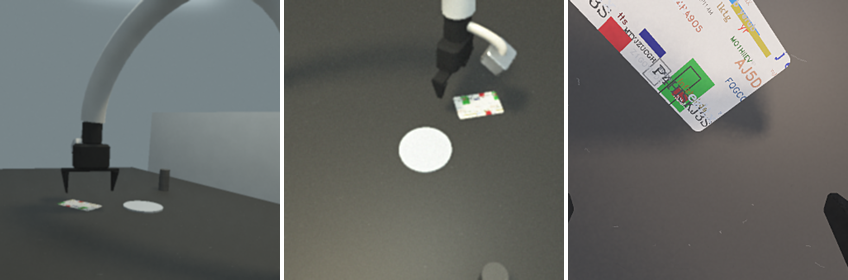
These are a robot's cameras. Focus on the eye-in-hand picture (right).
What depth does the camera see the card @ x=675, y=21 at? Around 108 mm.
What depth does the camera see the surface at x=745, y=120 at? Around 133 mm.
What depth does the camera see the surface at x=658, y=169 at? Around 144 mm.
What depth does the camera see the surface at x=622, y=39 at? Around 110 mm.
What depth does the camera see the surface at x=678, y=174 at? Around 146 mm.
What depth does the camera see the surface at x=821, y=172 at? Around 151 mm.
